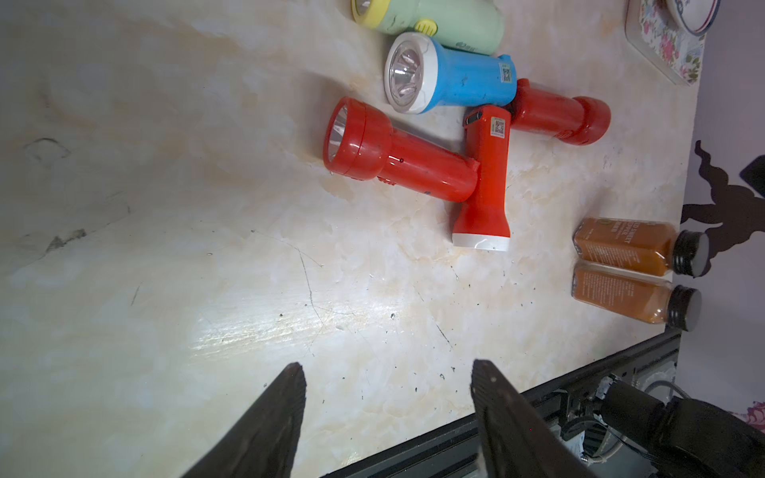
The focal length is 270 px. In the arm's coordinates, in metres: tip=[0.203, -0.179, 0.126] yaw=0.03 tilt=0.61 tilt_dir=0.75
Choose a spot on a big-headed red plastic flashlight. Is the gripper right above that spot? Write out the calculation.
Big-headed red plastic flashlight: at (370, 150)
Where the gripper would land: (312, 289)
Error right in the picture ≈ 0.029 m
Error up in the picture ≈ 0.090 m
Picture right, in the arm's axes = (cos(yaw), sin(yaw)) = (cos(0.03), sin(0.03)) = (1.000, 0.030)
Picture up, in the arm's axes = (-sin(yaw), cos(yaw)) = (-0.030, 1.000)
Move = error right × picture right + error up × picture up = 0.029 × (1.000, 0.030) + 0.090 × (-0.030, 1.000) = (0.026, 0.091) m
Goal = tip + move = (0.203, -0.179) + (0.026, 0.091) = (0.229, -0.088) m
Length of the move = √(0.026² + 0.091²) = 0.095 m
Lined up (within 0.02 m)? 0.095 ≥ 0.02, so no
